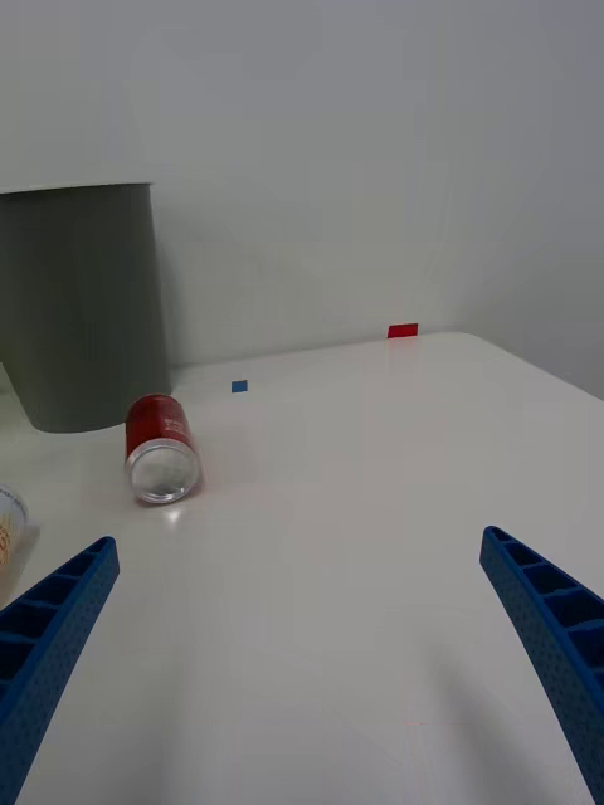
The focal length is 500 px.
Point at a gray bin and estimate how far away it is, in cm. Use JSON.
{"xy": [81, 322], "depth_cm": 46.5}
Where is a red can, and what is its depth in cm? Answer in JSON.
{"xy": [160, 450], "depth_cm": 34.8}
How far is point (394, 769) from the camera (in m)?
0.185
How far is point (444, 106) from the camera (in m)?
0.595
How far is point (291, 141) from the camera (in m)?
0.588
